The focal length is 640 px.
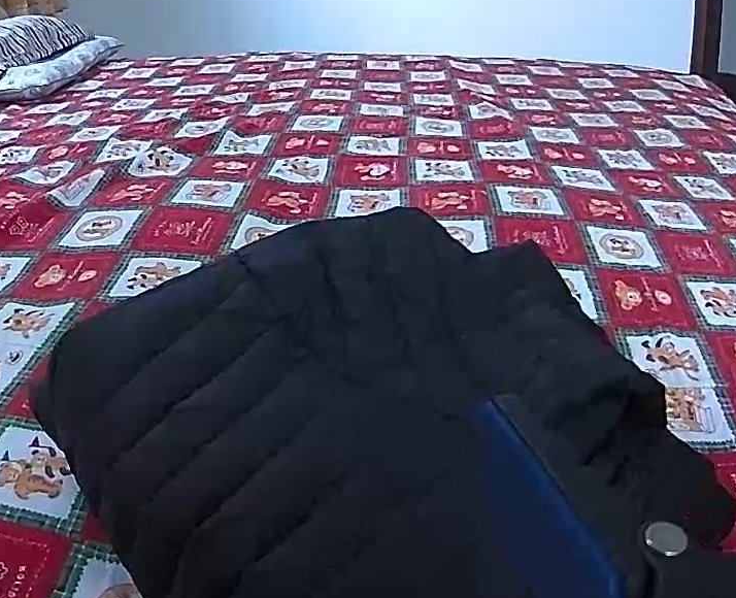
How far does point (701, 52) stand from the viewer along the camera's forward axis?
6.492 ft

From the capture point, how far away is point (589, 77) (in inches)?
45.74

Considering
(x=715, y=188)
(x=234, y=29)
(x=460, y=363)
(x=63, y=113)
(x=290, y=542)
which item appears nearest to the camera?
(x=290, y=542)

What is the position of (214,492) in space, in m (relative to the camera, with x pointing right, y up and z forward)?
(-0.061, -0.083, 0.256)

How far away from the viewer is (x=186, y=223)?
60.1 centimetres

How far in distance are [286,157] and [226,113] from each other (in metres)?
0.226

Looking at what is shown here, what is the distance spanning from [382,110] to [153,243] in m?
0.493

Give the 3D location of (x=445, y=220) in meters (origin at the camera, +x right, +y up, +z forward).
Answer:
(0.078, 0.075, 0.622)

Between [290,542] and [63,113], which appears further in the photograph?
[63,113]

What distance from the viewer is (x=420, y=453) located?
26.0cm

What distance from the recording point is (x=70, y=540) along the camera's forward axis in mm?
284

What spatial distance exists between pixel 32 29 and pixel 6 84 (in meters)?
0.231

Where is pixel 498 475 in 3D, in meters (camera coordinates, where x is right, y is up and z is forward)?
(0.025, -0.032, 0.113)

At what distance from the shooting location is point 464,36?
2005 millimetres

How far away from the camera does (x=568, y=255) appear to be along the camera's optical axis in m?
0.567

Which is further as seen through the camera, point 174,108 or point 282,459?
point 174,108

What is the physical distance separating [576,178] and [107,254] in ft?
1.747

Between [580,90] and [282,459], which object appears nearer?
[282,459]

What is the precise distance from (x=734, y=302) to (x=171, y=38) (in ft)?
6.722

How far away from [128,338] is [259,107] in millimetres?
729

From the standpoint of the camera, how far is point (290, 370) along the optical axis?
0.975ft

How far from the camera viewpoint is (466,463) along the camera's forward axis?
0.254 m

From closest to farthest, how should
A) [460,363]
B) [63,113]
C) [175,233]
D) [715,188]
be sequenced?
[460,363] → [175,233] → [715,188] → [63,113]
